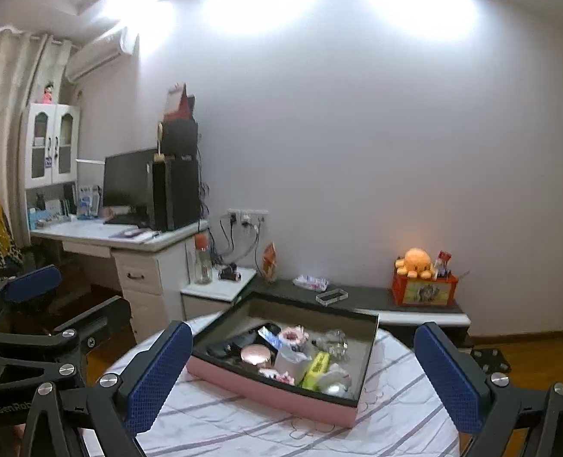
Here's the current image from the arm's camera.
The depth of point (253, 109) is one hundred forty centimetres.
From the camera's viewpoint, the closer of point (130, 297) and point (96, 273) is point (130, 297).
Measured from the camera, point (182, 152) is one hundred thirty-one centimetres away.
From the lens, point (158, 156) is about one hundred twenty-three centimetres away.
